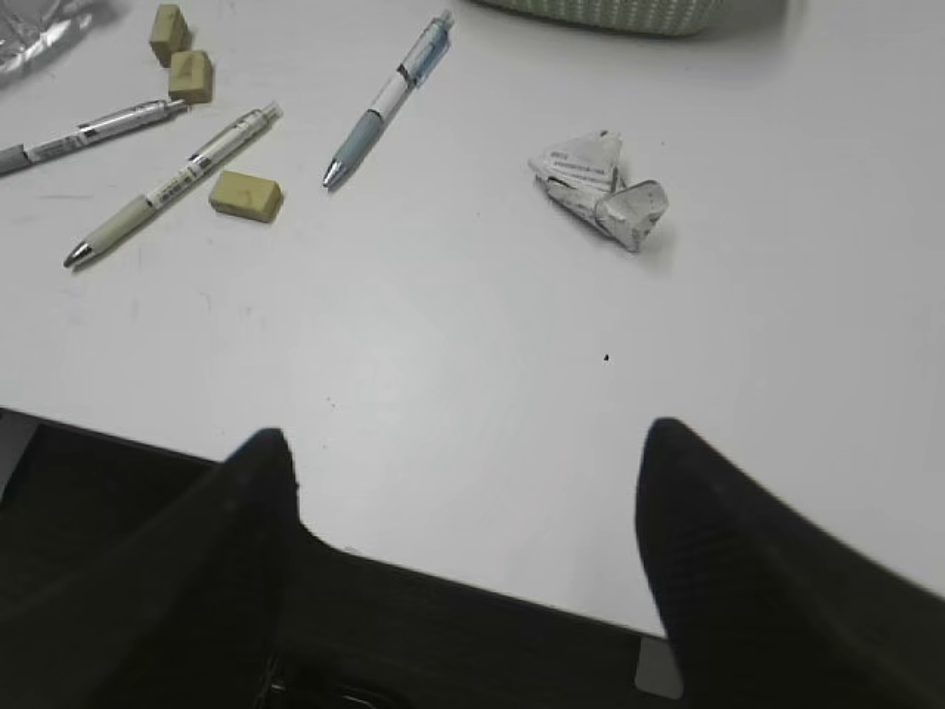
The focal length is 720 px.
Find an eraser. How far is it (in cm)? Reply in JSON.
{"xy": [241, 195], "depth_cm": 39.0}
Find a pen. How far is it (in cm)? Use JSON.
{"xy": [247, 126], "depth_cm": 41.6}
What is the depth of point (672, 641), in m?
0.107
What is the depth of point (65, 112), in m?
0.437
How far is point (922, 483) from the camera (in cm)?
31.9
